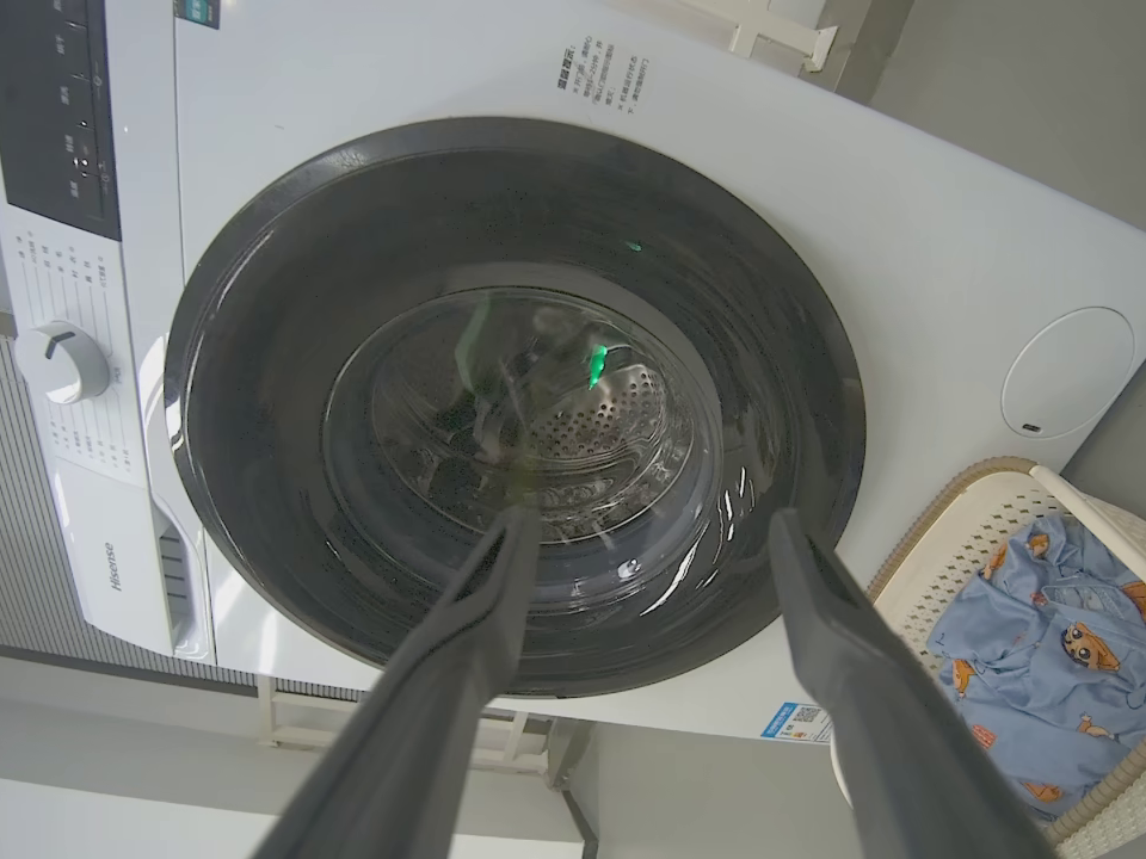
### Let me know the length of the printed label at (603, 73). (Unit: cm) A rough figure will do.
4 centimeters.

